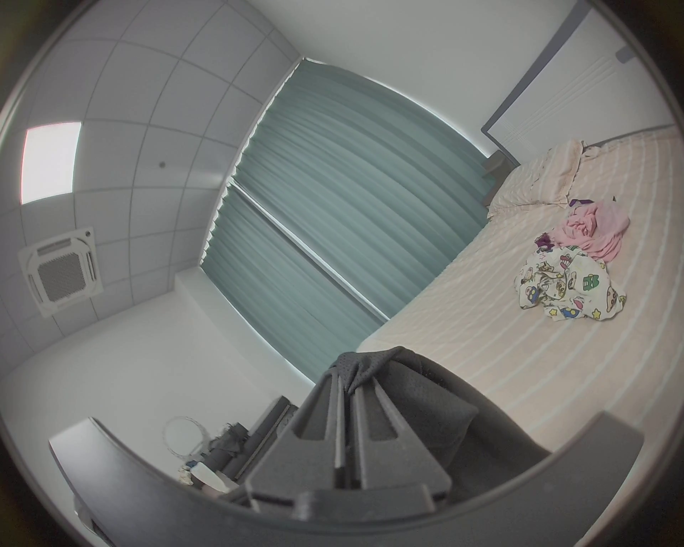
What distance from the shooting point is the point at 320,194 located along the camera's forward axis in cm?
174.8

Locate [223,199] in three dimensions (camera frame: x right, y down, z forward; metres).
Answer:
(-1.600, -1.008, 2.149)

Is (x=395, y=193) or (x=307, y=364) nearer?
(x=395, y=193)

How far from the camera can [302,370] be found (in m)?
2.506

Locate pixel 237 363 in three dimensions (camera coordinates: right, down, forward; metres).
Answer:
(-1.395, 1.200, 2.119)

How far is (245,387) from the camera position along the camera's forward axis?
197.8 cm

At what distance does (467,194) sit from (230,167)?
8.753ft

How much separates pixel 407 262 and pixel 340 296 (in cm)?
78.5

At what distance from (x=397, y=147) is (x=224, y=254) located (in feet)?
8.337

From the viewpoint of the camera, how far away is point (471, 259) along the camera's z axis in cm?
97.4

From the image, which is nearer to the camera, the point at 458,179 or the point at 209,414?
the point at 458,179

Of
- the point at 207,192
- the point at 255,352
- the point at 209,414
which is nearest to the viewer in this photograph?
the point at 209,414

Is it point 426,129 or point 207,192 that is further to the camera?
point 207,192

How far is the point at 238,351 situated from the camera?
219.1cm

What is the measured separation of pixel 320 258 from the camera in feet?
6.287

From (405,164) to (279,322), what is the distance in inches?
91.92

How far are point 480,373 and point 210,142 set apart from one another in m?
2.695

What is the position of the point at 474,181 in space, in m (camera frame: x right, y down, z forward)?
(1.166, -0.813, 1.298)

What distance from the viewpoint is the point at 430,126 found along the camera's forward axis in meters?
1.273

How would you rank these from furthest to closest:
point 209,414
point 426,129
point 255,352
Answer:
point 255,352, point 209,414, point 426,129

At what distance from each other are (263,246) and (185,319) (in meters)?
1.614

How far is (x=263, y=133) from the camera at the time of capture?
5.704 feet

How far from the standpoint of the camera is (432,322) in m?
0.892
